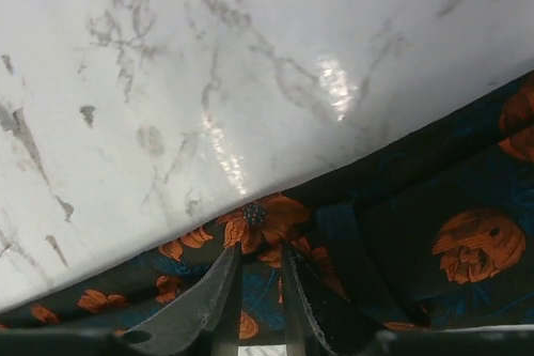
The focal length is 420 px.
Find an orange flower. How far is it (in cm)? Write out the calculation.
Position in the image: (478, 242)
Opposite edges: (440, 263), (515, 224)
Span in pixels = √((515 − 440)² + (263 − 224)²) = 85 px
Real span ≈ 2.2 cm
Distance = focal length × real span ÷ span in pixels = 420 × 2.2 ÷ 85 = 10.9 cm
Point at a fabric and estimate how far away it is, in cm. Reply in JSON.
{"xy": [481, 212], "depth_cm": 10.7}
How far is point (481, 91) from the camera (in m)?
0.101
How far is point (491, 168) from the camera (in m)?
0.103
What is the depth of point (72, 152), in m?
0.183
